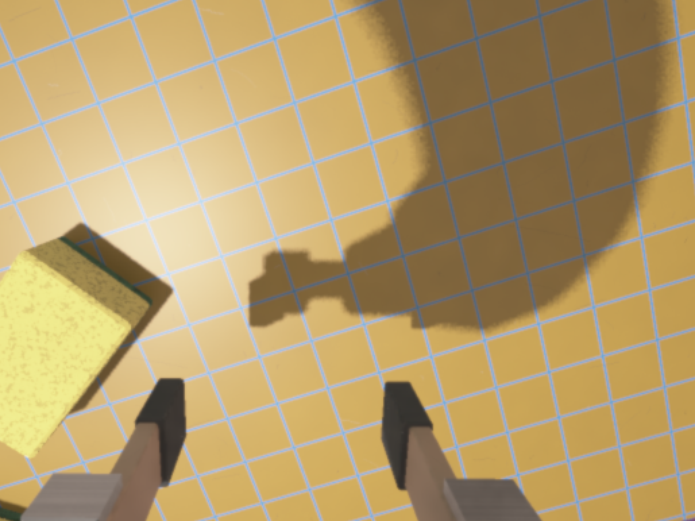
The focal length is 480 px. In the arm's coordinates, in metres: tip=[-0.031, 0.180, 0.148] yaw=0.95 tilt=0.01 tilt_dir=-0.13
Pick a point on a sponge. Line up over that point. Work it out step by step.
Sponge: pixel (39, 343)
Spot straight below the gripper: (284, 327)
Gap right in the picture ≈ -0.109 m
Gap up in the picture ≈ 0.007 m (measured in the arm's xy plane; from this camera angle, the point appears below the landing spot)
Picture right, in the arm's axes = (cos(yaw), sin(yaw)) = (cos(0.95), sin(0.95)) = (0.582, 0.813)
Picture up, in the arm's axes = (-sin(yaw), cos(yaw)) = (-0.813, 0.582)
Move = gap right × picture right + gap up × picture up = -0.109 × (0.582, 0.813) + 0.007 × (-0.813, 0.582) = (-0.069, -0.085) m
Target = tip + move = (-0.031, 0.180) + (-0.069, -0.085) = (-0.100, 0.095) m
Length of the move = √((-0.069)² + (-0.085)²) = 0.109 m
Lined up before moving (within 0.02 m)? 0.109 ≥ 0.02, so no
